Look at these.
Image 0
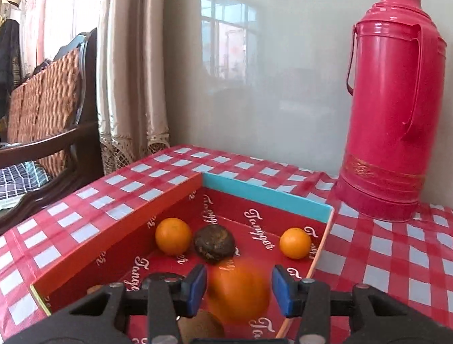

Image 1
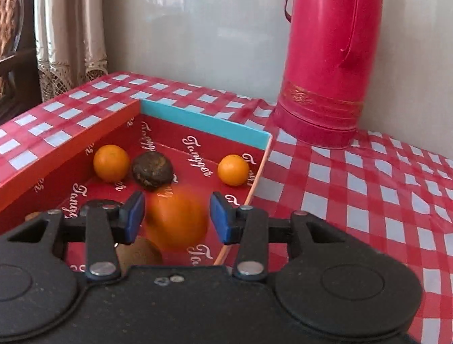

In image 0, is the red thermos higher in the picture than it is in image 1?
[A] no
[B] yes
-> [A] no
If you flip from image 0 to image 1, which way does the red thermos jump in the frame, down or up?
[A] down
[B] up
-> [B] up
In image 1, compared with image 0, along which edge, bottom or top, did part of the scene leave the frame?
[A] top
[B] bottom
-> [A] top
